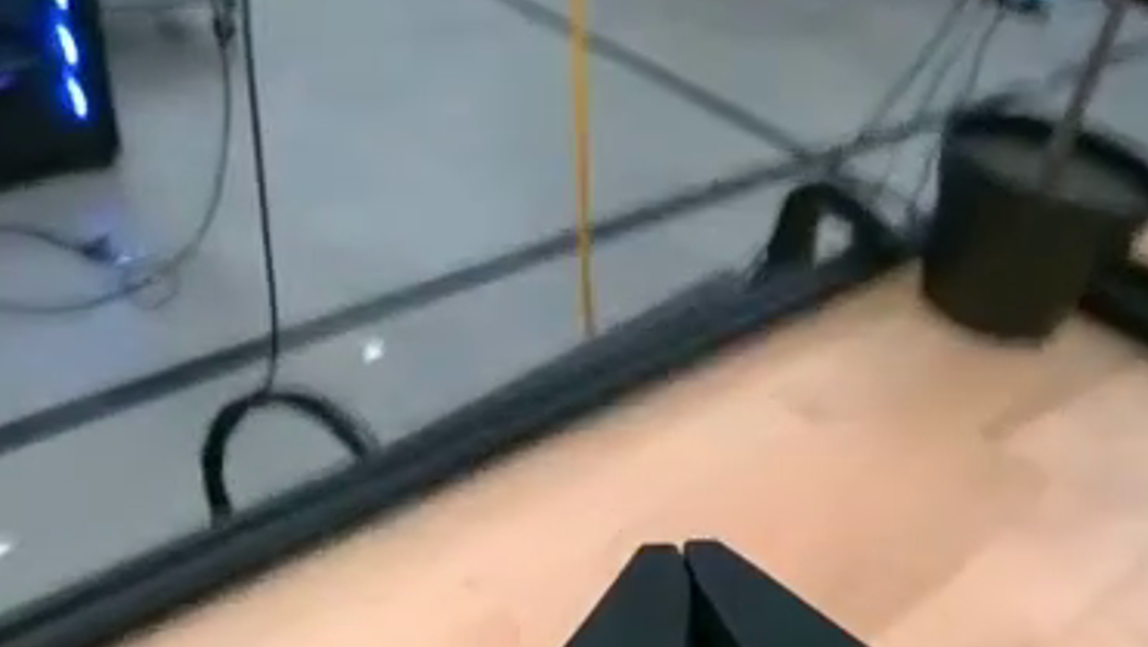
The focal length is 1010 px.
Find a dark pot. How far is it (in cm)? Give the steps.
Pixel: (1041, 215)
Edge pixels: (937, 205), (1129, 253)
Apparent span = sqrt((1129 - 937)^2 + (253 - 205)^2) = 198 px
Actual span: about 10.2 cm
Depth = focal length * actual span / apparent span = 1010 * 10.2 / 198 = 52.0 cm
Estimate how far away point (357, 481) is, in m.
0.403
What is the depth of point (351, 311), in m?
2.016
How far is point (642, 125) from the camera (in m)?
3.003
